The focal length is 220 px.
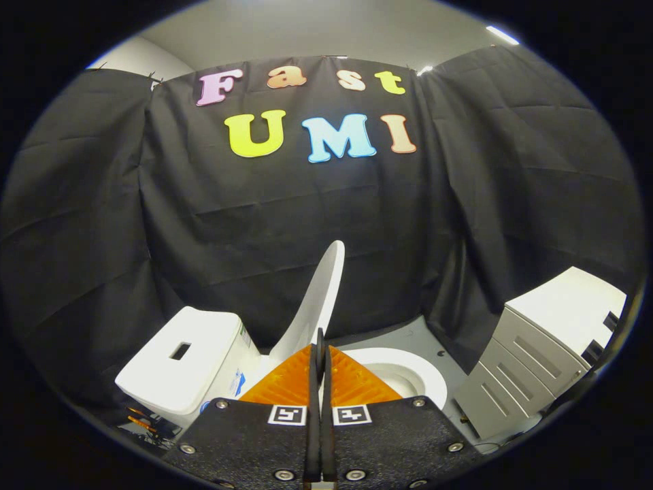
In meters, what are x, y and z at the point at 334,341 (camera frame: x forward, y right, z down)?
(1.238, 0.049, 0.674)

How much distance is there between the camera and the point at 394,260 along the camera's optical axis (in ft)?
4.137

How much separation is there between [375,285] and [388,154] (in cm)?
88.1

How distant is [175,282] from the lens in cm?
97.6

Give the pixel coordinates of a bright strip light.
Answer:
(502, 35)

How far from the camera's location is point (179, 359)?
13.02 inches

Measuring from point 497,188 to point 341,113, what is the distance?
971mm

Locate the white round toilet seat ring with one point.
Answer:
(420, 378)

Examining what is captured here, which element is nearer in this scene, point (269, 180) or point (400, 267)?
point (269, 180)

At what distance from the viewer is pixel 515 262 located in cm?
75.8

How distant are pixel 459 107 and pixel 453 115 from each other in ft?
0.270

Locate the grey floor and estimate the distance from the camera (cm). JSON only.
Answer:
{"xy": [407, 333], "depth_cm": 118.2}

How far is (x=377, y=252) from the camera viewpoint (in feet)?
4.041

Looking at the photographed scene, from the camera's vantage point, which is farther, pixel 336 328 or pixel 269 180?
pixel 336 328

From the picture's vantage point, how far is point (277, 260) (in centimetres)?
113.5

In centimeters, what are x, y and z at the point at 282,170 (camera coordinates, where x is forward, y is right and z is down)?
(108.3, -22.5, -44.4)

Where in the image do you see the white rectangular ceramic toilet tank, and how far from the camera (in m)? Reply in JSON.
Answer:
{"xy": [203, 354], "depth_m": 0.352}

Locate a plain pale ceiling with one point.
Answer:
[318, 30]

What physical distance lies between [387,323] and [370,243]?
0.611 m

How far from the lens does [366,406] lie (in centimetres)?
6.3

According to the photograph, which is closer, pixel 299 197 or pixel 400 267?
pixel 299 197

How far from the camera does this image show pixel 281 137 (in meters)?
1.062

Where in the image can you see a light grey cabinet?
[529, 361]
